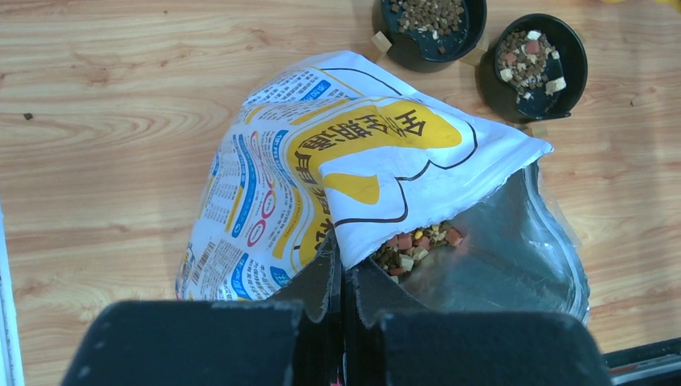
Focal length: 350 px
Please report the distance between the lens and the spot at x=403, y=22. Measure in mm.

406

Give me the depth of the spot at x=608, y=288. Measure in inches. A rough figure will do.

19

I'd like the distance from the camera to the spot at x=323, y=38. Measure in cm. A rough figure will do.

42

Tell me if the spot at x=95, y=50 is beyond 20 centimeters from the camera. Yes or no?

yes

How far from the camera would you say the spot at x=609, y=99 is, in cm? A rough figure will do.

49

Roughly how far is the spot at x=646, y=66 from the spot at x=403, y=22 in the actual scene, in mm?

383

